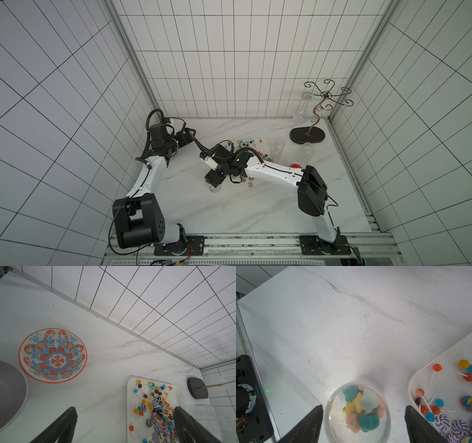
Q1. Tell me the sideways distance I'd have to cover to line up with the white tray at pixel (448,376).
A1. 16.7 centimetres to the right

Q2. Range to the white tray at pixel (448,376)?
A2. About 19.5 centimetres

